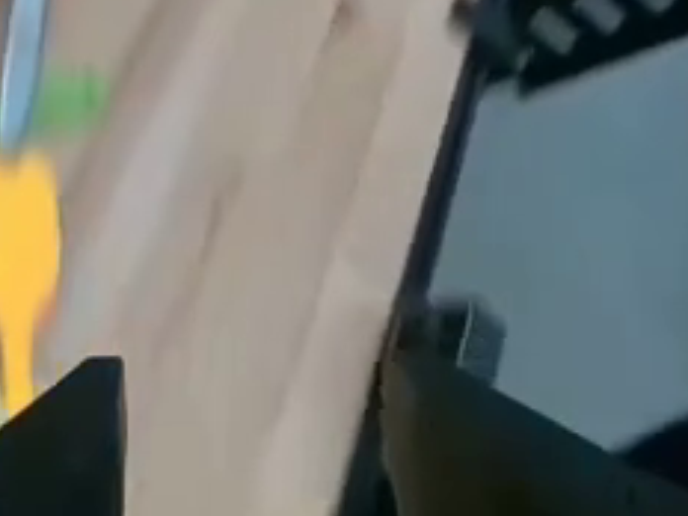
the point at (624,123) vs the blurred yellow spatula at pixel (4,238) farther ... The point at (624,123)
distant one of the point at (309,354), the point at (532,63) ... The point at (532,63)
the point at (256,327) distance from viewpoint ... 44 centimeters
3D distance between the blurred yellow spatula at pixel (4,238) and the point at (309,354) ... 17 centimeters
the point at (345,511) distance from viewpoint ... 46 centimeters
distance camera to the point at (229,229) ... 44 centimeters
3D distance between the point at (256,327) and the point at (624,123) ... 207 centimeters
